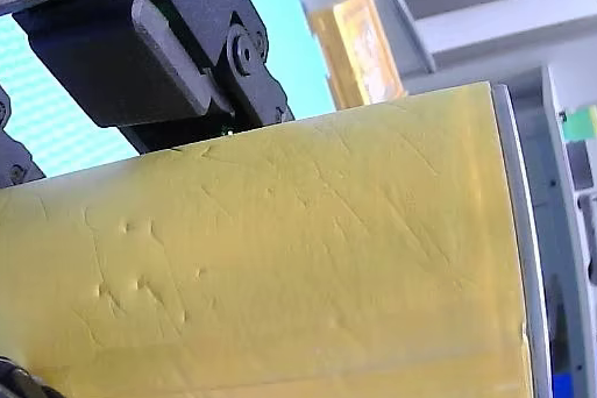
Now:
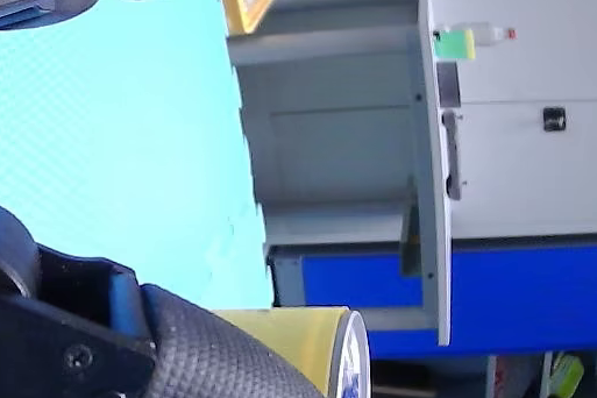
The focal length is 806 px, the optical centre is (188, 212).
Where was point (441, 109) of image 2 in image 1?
[576, 193]
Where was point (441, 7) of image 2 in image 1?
[565, 89]
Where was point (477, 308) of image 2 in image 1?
out of view
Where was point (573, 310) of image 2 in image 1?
out of view
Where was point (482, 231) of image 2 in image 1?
out of view
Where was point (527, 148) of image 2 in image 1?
out of view
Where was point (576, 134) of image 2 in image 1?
out of view
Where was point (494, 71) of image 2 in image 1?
out of view
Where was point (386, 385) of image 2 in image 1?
out of view
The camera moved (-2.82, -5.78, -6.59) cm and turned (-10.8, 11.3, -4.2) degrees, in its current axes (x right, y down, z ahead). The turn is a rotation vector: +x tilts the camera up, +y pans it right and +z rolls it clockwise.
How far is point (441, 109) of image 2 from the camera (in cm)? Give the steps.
Match in image 1: (576, 193)
Lens distortion: too large to triangulate
Estimated depth ≈ 165.2 cm
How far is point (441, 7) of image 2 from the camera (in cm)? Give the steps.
Match in image 1: (565, 89)
Lens distortion: too large to triangulate
Estimated depth ≈ 198.8 cm
